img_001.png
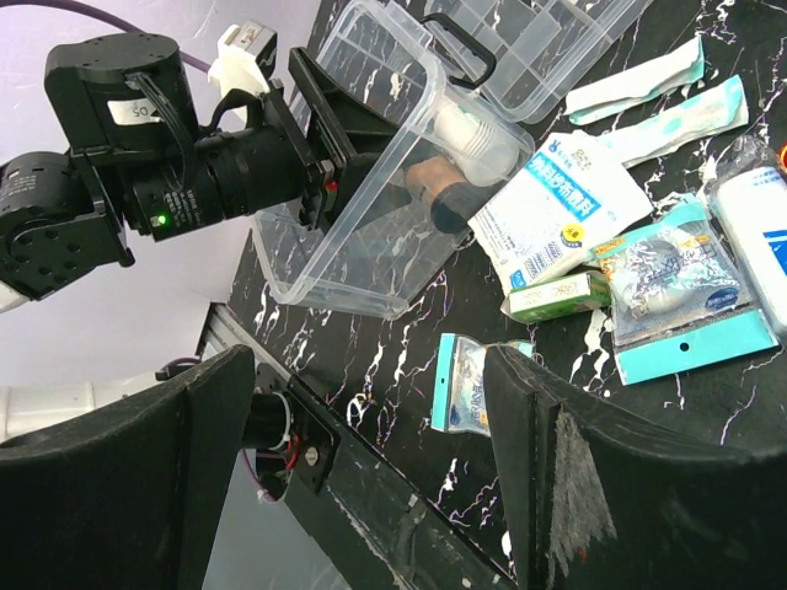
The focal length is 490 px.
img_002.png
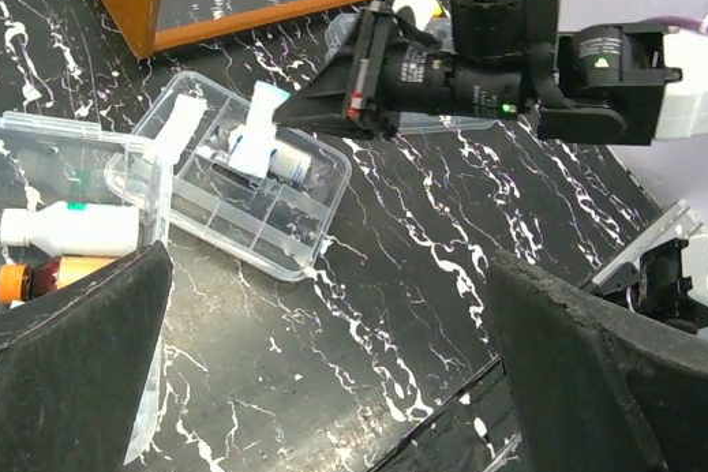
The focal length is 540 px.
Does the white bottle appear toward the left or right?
left
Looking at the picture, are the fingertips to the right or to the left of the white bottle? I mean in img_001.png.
left
